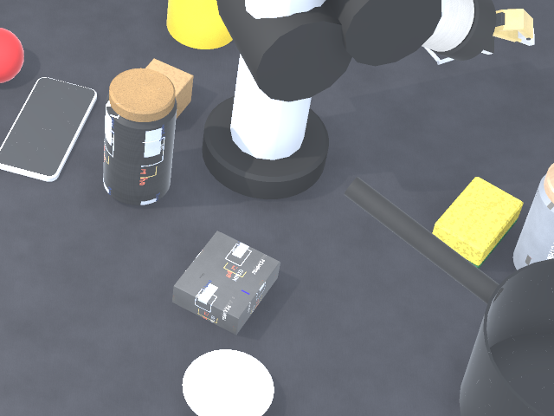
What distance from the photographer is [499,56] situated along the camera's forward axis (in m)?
1.688

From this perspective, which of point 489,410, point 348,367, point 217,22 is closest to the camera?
point 489,410

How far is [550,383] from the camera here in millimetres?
1368

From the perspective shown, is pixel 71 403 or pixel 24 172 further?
pixel 24 172

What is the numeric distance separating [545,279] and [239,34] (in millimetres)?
379

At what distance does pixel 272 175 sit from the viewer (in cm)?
146.6

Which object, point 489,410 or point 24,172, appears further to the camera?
point 24,172

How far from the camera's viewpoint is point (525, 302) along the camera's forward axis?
136.1 cm

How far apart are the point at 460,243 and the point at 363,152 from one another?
173 mm

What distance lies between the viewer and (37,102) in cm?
153.4

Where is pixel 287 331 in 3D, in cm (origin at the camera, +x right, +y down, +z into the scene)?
(1.1, 12.1, 137.7)

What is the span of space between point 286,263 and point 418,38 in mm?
264

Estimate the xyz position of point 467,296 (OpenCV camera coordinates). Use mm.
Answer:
(194, 91, 1433)

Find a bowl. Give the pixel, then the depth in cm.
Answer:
(228, 385), 132.2 cm

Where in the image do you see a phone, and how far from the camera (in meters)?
[47,129], 1.509 meters

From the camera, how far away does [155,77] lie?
139.4cm

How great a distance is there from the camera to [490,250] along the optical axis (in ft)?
4.803

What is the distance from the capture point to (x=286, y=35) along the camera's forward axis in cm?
132.3

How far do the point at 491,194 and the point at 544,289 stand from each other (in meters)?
0.166
